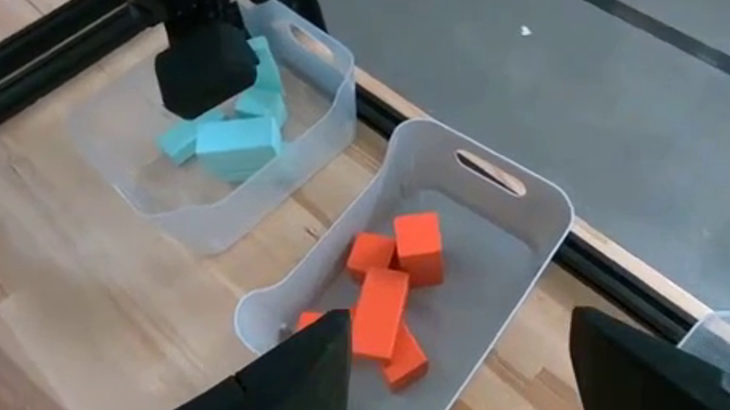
Compute the distance along the gripper's forward axis from the finger tips to the blue block at column 175, row 141.
About 14.3 inches.
Tell me the sideways distance I'd have to cover to line up with the blue block at column 175, row 141.
Roughly 9.0 inches left for the blue block at column 175, row 141.
